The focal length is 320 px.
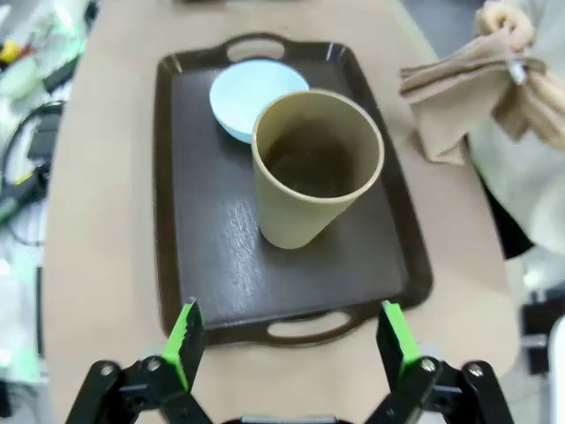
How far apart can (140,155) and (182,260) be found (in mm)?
145

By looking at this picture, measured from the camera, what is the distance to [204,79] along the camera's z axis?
0.406 m

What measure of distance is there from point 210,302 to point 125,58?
398 mm

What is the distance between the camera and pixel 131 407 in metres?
0.087

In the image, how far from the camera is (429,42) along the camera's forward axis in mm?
1819

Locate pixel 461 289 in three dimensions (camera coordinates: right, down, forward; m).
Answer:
(0.213, 0.085, 0.345)

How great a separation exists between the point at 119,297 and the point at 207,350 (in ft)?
0.364

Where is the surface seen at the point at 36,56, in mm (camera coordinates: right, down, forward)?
(-675, -439, 590)

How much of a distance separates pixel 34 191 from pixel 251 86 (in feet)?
1.430

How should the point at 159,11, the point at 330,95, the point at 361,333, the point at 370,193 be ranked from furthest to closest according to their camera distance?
1. the point at 159,11
2. the point at 370,193
3. the point at 361,333
4. the point at 330,95

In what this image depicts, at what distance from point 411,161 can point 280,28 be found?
0.997 feet

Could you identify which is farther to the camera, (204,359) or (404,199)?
(404,199)

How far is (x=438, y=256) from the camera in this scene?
356 millimetres

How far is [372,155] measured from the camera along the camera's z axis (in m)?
0.215

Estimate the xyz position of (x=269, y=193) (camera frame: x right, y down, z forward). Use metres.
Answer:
(-0.011, -0.017, 0.207)

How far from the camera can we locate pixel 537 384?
112.1cm

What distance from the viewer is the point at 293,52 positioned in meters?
0.430

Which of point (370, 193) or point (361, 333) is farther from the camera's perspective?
point (370, 193)

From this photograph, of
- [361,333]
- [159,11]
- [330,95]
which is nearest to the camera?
[330,95]

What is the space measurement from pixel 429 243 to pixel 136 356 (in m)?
0.355

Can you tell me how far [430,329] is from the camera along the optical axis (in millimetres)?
326

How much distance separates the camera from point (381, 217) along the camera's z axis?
1.193 ft

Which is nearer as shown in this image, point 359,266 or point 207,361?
point 207,361
